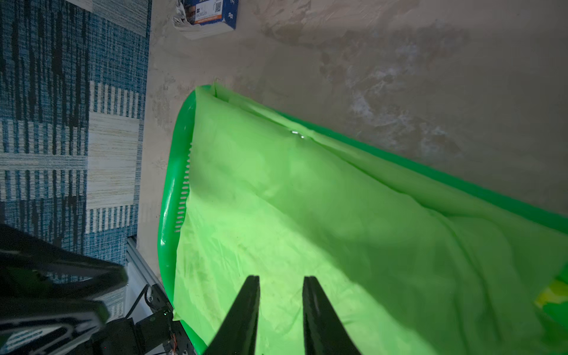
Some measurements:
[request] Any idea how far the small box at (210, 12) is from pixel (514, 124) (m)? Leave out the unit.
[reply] 0.381
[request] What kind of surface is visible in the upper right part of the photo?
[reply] A smooth, brownish-grey floor
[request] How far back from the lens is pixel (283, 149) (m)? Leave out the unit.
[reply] 0.133
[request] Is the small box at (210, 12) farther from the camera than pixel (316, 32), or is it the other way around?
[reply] small box at (210, 12)
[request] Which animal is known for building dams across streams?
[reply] The beaver is known for building dams across streams.
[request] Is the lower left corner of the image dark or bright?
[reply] Dark
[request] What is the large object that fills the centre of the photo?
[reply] It is a bright green basket or bin covered or lined with light green material.
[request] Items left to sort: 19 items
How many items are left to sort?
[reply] There are 19 items left to sort.
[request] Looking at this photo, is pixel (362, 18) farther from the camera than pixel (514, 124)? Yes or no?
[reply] yes
